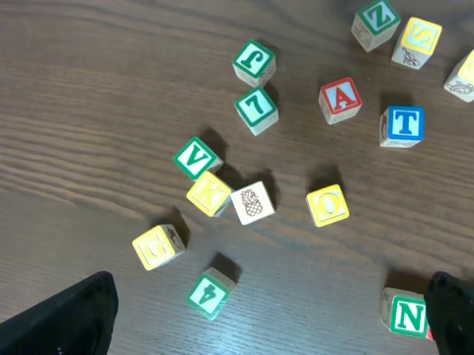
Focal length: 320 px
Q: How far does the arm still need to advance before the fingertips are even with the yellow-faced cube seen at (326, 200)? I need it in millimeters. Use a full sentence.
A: Depth-wise, along the approach, the yellow-faced cube seen at (326, 200) lies in front of the fingers by 169 millimeters.
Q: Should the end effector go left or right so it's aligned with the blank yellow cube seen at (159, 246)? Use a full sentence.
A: Relative to the gripper, the blank yellow cube seen at (159, 246) is on the left.
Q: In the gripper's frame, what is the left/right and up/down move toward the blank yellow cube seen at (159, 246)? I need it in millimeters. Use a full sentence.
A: It's 95 millimeters left and 105 millimeters down in the gripper's frame.
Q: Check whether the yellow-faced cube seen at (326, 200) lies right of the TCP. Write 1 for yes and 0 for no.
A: 1
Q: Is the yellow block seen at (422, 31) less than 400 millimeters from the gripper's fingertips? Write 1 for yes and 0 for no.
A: 1
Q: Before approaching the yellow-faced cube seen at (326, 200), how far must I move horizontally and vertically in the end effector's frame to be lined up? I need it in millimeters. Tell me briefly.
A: Go 50 millimeters right and 67 millimeters down.
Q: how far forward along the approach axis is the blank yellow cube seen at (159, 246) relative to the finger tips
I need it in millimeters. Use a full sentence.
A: To be level with the blank yellow cube seen at (159, 246), the gripper must still advance 155 millimeters.
